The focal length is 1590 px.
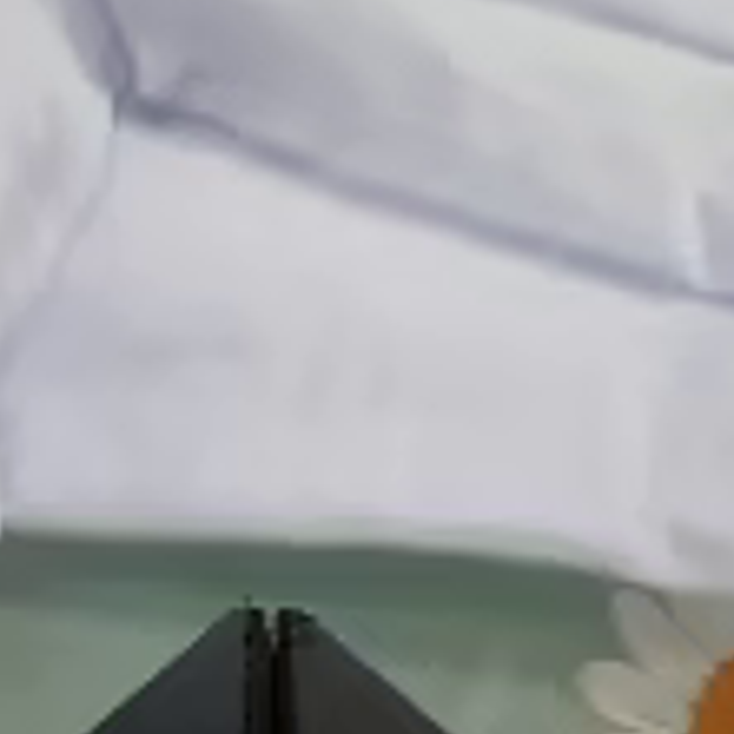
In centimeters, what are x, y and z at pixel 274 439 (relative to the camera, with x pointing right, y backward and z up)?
(-1.9, -32.4, -1.5)

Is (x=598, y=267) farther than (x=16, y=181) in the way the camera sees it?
Yes

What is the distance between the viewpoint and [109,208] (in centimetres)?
30.2

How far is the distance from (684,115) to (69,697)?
21.2 centimetres

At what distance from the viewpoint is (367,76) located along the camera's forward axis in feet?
1.112

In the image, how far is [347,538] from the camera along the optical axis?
335 mm

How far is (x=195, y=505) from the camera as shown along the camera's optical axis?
312 mm

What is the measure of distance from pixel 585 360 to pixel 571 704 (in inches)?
3.22

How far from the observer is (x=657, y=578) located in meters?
0.396

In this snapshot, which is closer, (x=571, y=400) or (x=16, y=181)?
(x=16, y=181)

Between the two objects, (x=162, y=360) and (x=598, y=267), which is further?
(x=598, y=267)

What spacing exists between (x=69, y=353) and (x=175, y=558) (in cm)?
4.6

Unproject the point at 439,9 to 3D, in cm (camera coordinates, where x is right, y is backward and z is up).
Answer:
(1.6, -35.2, 7.8)

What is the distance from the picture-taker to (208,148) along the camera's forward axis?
31.6cm

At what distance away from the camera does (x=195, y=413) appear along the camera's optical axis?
31.2 cm

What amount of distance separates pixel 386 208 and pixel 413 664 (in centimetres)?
10.0

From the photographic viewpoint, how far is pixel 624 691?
1.275ft

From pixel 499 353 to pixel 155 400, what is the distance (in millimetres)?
91

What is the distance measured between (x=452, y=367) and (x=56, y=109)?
109 mm

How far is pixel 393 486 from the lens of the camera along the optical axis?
344 mm

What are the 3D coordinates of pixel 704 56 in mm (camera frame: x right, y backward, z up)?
(85, -408, 78)
